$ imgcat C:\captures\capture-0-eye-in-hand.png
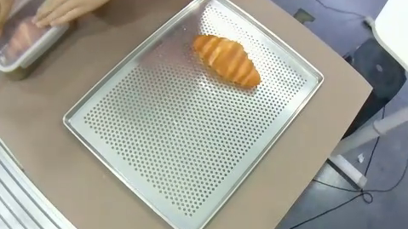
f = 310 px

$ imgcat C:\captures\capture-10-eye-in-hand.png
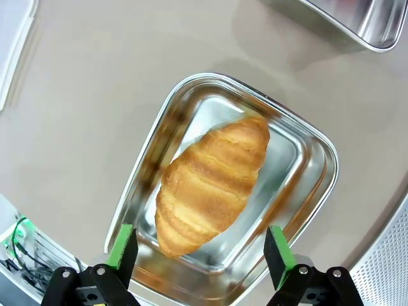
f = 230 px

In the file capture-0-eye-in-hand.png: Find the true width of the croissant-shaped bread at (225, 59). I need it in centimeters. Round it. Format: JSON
{"result_cm": 7}

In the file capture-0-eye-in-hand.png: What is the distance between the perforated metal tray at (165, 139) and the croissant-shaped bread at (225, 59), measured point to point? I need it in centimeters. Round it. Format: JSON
{"result_cm": 18}

